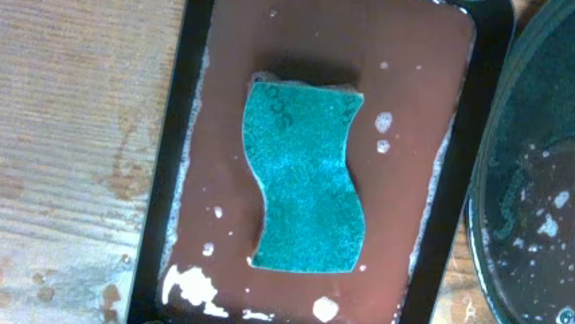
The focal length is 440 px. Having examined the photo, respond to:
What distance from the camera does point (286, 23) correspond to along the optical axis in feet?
0.94

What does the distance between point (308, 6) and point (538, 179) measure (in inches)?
7.98

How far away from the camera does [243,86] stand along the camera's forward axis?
0.951 ft

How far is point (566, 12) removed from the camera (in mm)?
286

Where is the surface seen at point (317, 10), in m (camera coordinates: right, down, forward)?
(0.020, -0.097, 0.286)

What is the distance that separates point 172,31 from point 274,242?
146 millimetres

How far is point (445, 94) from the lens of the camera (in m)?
0.29

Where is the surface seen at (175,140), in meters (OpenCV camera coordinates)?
(-0.070, -0.013, 0.288)

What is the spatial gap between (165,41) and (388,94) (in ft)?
0.48

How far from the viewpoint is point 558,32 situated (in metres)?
0.29

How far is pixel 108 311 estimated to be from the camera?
12.05 inches

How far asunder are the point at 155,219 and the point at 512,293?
0.26m

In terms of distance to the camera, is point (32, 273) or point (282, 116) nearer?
point (282, 116)

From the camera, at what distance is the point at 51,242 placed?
0.30 m

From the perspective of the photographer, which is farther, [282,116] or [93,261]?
[93,261]

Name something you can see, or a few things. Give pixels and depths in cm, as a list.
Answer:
- sponge (308, 171): 26.8 cm
- small tray (183, 192): 29.5 cm

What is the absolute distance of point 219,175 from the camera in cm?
29.5
